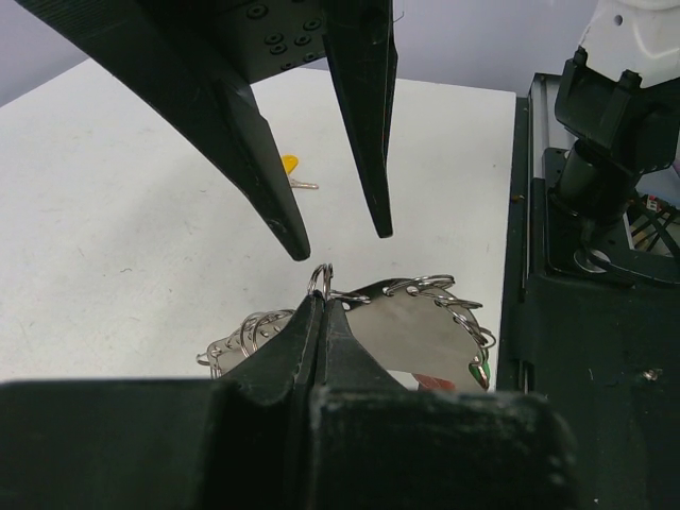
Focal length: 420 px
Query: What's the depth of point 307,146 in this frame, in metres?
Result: 0.506 m or so.
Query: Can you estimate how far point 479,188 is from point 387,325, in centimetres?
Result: Around 33.1 cm.
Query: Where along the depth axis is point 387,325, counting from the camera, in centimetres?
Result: Roughly 15.4 cm from the viewpoint.
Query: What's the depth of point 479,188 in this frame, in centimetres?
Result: I'd estimate 44.1 cm.
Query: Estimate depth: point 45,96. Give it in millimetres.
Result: 619 mm or so.
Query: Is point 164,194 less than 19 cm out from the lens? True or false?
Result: false
